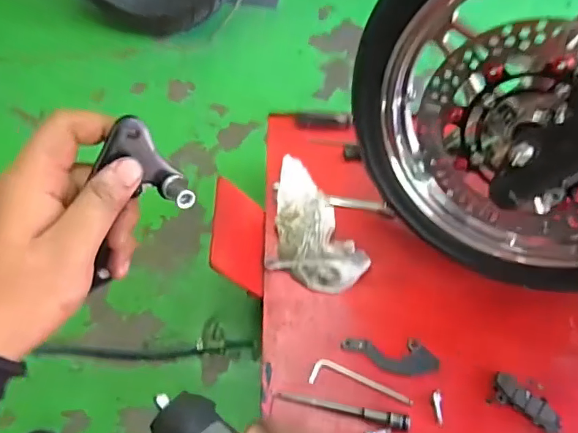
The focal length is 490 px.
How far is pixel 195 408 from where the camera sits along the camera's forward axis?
0.555 m

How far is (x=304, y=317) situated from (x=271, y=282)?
0.073 meters

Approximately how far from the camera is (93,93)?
1.193 meters

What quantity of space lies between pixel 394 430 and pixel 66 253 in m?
0.521

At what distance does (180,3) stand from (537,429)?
1.180m

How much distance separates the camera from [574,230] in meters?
0.571

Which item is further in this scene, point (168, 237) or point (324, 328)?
point (168, 237)

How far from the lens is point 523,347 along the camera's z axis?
68.3 centimetres

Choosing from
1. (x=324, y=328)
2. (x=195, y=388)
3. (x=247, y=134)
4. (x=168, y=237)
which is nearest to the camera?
(x=324, y=328)

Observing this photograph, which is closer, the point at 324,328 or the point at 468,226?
the point at 468,226

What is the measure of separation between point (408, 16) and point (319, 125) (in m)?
0.348

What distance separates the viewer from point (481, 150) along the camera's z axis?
58.2cm

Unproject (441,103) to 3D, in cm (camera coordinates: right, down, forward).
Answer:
(18.0, -13.4, 57.9)

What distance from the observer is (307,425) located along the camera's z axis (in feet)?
2.102

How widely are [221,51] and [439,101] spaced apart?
82.5 centimetres

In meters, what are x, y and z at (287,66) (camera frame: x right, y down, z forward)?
(-0.004, -0.377, 1.234)

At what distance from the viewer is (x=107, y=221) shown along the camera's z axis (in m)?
0.263

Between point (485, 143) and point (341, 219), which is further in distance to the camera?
point (341, 219)

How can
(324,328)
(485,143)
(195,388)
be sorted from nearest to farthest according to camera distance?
(485,143), (324,328), (195,388)

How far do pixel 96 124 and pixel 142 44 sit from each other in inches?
42.28

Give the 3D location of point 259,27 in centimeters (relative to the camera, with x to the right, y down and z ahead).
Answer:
(-8.0, -51.0, 131.8)

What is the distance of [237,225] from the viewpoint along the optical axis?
75.2 centimetres

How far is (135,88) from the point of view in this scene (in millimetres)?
1194
